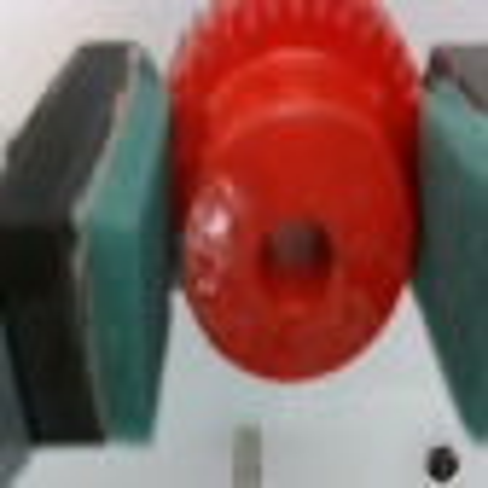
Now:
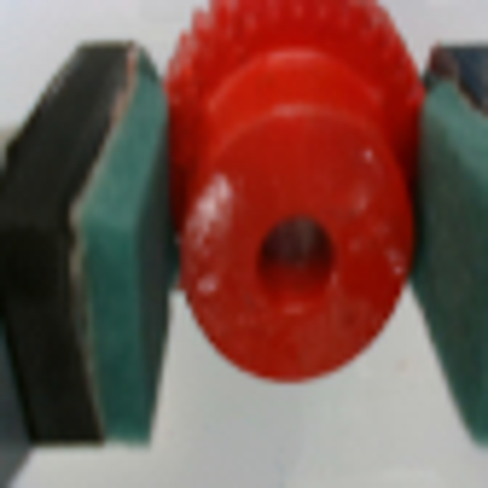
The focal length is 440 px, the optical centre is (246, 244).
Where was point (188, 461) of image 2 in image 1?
out of view
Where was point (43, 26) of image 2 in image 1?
out of view
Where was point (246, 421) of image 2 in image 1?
out of view
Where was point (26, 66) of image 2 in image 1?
out of view
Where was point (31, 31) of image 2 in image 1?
out of view
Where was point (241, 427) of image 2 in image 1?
out of view
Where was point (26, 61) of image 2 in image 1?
out of view
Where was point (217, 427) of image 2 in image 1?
out of view
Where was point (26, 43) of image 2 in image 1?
out of view
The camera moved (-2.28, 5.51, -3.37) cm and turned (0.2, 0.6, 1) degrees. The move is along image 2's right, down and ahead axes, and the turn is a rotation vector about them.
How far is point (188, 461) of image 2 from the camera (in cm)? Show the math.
Match in image 1: out of view, so can't triangulate
Depth by eye ≈ 37.5 cm
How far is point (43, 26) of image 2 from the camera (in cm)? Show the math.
Match in image 1: out of view, so can't triangulate
Depth by eye ≈ 27.2 cm
